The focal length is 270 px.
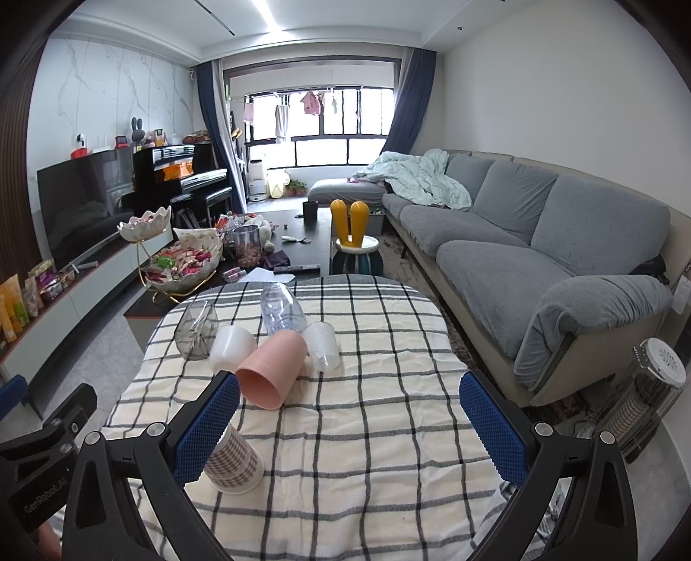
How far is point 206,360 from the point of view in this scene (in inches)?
15.41

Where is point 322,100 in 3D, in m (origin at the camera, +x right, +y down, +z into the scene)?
(-0.414, -3.060, 3.314)

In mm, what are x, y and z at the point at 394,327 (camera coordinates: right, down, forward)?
(81, 55, 474)

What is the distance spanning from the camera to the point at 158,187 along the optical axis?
1.811m

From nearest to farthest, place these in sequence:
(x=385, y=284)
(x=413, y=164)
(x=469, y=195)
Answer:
(x=385, y=284)
(x=469, y=195)
(x=413, y=164)

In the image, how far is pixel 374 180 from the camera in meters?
2.503

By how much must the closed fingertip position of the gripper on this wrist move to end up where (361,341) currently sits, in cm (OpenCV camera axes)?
(2.0, 3.9, 31.6)

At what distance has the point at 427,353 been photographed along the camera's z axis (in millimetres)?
417

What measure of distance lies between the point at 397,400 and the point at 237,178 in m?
3.475

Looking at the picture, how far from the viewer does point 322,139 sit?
13.239 ft

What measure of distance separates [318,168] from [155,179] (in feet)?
10.171

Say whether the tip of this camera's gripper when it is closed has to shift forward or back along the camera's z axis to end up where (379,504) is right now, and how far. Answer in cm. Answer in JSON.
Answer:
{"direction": "forward", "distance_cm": 8.5}

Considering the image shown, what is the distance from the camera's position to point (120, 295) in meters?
1.498

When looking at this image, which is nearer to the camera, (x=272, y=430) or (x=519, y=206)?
(x=272, y=430)

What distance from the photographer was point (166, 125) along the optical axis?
201.5cm

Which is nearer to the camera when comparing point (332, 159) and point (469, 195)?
point (469, 195)

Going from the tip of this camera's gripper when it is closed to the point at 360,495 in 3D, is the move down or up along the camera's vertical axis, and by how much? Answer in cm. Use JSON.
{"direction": "down", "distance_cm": 17.1}

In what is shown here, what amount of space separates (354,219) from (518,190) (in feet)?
3.469

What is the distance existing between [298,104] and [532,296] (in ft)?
14.674

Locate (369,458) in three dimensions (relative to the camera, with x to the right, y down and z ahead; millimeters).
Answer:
(24, 185, 266)

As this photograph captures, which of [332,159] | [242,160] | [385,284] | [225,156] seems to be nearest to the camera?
[385,284]

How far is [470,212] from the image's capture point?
5.871 feet

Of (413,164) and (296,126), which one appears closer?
(413,164)

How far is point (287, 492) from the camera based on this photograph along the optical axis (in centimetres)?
22.3

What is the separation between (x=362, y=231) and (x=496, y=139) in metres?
1.680

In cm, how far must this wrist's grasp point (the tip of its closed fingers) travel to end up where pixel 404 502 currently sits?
20.6

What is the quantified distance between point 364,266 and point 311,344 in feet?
3.873
